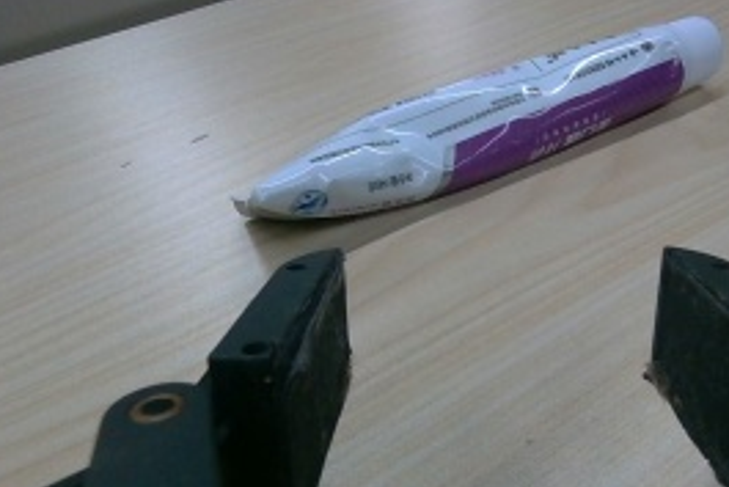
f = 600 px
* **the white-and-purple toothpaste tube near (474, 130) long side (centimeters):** 19.2
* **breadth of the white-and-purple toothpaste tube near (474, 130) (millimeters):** 35
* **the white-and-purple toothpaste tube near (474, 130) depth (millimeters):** 206
